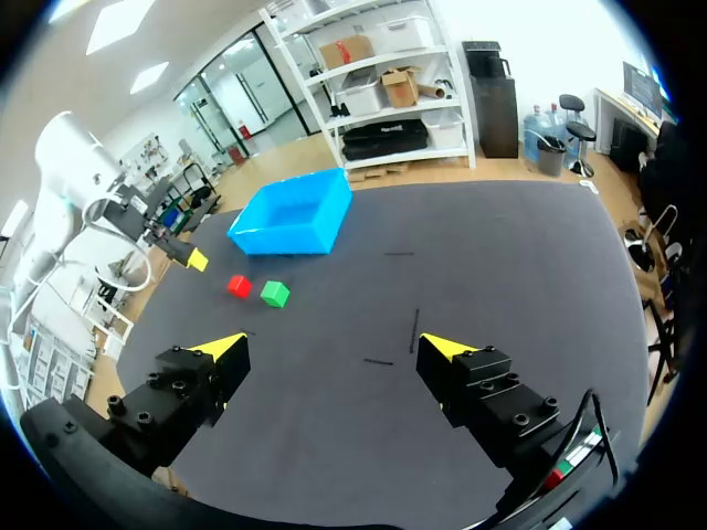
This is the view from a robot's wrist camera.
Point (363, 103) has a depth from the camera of 139.0 cm.
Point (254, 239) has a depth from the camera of 42.7 cm.
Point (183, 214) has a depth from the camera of 315.6 cm.
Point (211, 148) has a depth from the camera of 398.0 cm.
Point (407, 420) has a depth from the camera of 19.4 cm.
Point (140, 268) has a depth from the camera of 235.8 cm.
